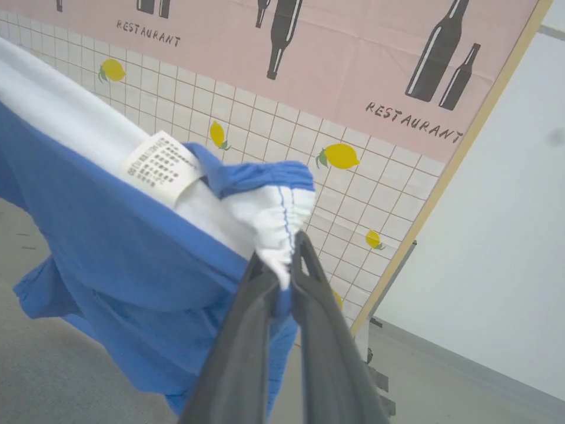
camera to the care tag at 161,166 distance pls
That's 12 cm.

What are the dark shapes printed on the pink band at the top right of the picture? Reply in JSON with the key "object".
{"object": "bottles"}

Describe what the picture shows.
A dark gripper holds up a blue and white cloth item with a white label, in front of a panel printed with bottles, lemons and the word RESTAURANT.

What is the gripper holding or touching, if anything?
The gripper is holding a piece of blue and white fabric.

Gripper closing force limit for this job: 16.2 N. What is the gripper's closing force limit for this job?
16.2 N

